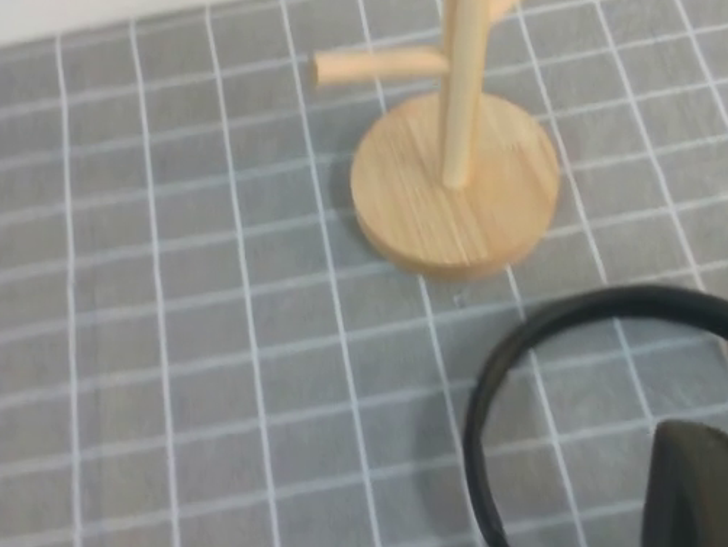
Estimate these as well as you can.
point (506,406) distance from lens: 45 cm
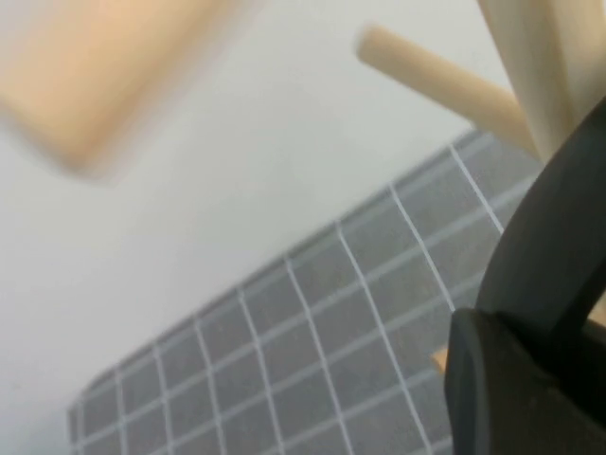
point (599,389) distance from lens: 9 cm
